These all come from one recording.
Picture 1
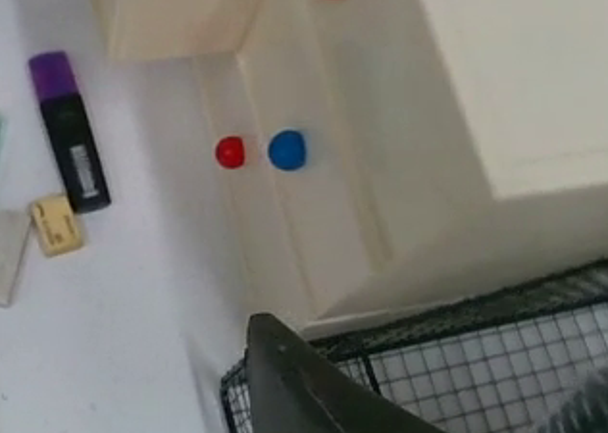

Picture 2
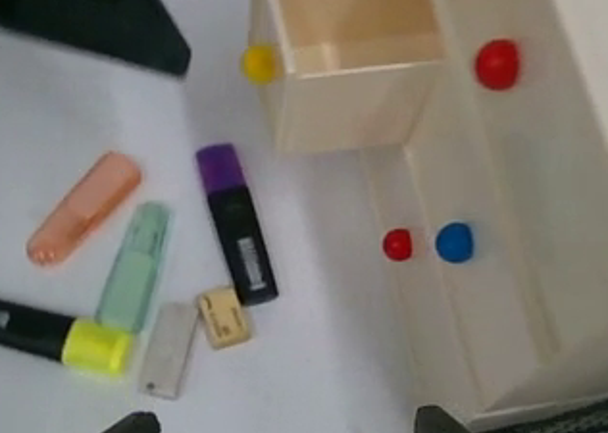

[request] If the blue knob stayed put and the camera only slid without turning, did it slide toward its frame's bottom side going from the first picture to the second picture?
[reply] no
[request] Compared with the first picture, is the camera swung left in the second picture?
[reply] yes
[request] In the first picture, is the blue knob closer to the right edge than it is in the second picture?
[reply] no
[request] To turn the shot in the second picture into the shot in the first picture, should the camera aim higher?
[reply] no
